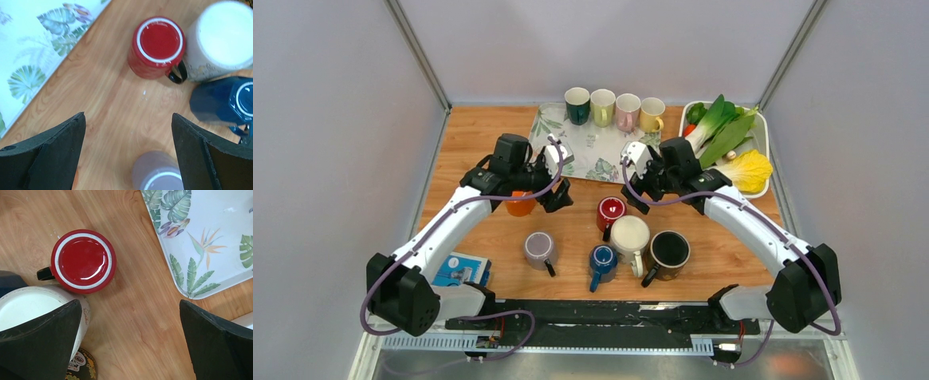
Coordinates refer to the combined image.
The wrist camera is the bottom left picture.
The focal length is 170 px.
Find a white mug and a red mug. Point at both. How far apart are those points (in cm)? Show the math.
White mug: pixel (25, 308), depth: about 17.9 cm
Red mug: pixel (83, 260), depth: about 21.1 cm
Difference in the image plane: about 7.7 cm
Depth difference = 21.1 - 17.9 = 3.2 cm
Straight-line distance = sqrt(difference in the image plane^2 + depth difference^2) = sqrt(7.7^2 + 3.2^2) = 8.3 cm
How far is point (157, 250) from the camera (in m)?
0.311
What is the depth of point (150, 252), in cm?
30.9
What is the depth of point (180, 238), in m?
0.310
